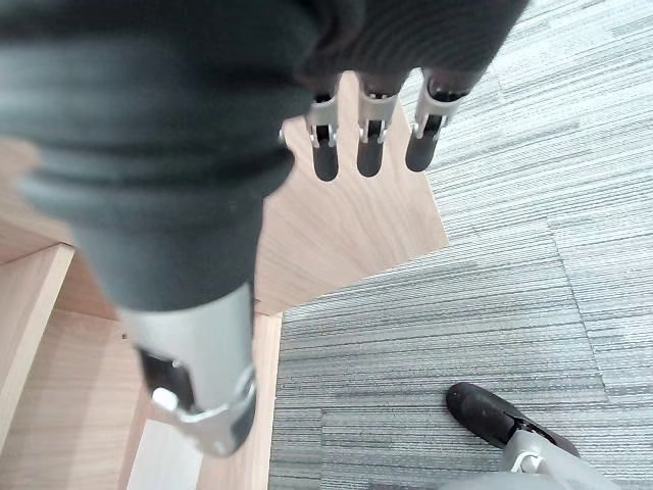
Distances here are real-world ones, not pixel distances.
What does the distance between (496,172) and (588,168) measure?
0.476ft

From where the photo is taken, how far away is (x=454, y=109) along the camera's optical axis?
13.3 centimetres

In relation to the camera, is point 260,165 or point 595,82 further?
point 595,82

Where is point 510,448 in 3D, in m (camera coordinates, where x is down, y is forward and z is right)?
(0.192, 0.329, 0.203)

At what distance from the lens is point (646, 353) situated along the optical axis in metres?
0.451

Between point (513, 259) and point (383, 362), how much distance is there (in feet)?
0.970

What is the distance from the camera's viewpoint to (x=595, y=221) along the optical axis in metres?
0.542

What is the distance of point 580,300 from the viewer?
0.510 meters

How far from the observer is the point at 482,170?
0.663m

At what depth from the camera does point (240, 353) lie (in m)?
0.086

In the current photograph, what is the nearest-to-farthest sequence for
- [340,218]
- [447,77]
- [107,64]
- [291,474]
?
[107,64]
[447,77]
[340,218]
[291,474]

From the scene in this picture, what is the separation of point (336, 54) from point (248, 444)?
665 mm

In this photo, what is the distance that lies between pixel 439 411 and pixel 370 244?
29.8cm

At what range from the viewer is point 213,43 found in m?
0.046

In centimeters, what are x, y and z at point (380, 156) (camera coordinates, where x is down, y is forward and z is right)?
(-6.1, 19.1, 4.1)

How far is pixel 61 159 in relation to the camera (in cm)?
5.3

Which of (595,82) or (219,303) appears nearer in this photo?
(219,303)

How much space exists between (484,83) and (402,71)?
860 millimetres

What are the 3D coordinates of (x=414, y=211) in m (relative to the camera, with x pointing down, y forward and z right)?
(-0.073, 0.482, 0.155)

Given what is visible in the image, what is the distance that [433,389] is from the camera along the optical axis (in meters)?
0.548

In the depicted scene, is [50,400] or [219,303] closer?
[219,303]

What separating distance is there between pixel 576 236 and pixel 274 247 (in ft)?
1.666

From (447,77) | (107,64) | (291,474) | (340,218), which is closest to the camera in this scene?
(107,64)
